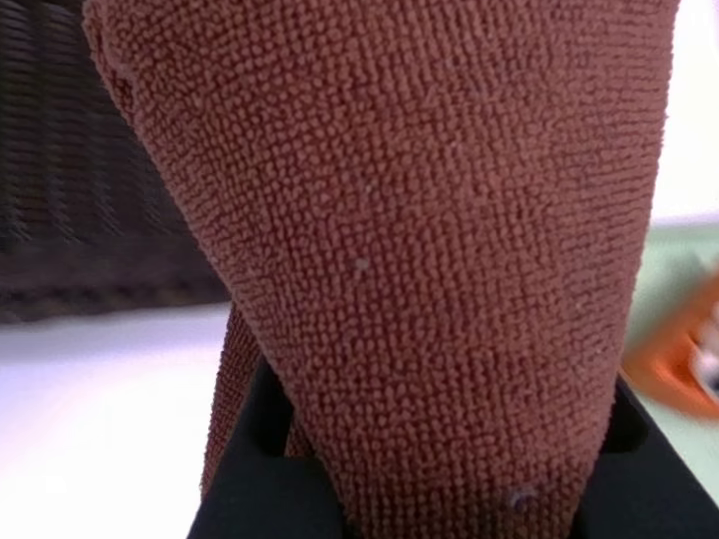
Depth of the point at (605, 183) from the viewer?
Looks like 6.9 cm.
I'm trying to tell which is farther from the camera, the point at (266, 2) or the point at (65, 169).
The point at (65, 169) is farther.
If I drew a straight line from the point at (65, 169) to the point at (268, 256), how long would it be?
I'd say 29.2 cm.
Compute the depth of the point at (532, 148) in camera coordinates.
Approximately 6.3 cm.
